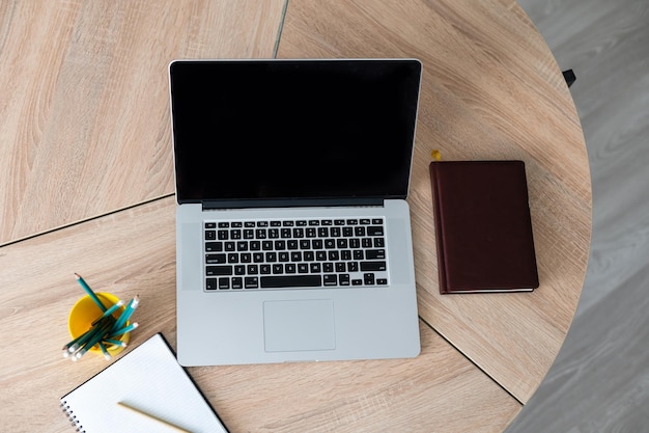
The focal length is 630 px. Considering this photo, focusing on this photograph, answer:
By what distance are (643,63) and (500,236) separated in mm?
1251

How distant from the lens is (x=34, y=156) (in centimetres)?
114

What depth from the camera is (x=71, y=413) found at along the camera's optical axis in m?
1.04

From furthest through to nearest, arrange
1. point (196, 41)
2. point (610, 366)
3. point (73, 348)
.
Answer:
point (610, 366) > point (196, 41) > point (73, 348)

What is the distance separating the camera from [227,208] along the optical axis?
3.68 ft

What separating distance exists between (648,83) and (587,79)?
0.20 m

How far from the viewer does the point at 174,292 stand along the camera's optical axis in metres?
1.10

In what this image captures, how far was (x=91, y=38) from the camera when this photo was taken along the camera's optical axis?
1182mm

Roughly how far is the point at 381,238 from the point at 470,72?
0.38 m

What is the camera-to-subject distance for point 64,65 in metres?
1.17

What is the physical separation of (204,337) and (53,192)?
15.0 inches

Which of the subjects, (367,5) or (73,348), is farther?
(367,5)

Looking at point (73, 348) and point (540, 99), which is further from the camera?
point (540, 99)

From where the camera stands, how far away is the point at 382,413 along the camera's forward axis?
3.52ft

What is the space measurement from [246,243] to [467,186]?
411 mm

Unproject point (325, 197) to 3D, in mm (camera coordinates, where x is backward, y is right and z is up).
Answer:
(-1121, 1, 33)

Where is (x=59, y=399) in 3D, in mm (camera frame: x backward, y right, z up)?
(-1047, -439, -302)

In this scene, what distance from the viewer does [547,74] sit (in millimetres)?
1229

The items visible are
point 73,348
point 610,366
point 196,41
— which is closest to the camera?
point 73,348

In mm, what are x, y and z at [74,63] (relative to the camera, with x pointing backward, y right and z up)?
(-1172, -464, 283)

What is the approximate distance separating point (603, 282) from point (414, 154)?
1.03m

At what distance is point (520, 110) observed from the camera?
3.99ft

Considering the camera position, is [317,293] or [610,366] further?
[610,366]
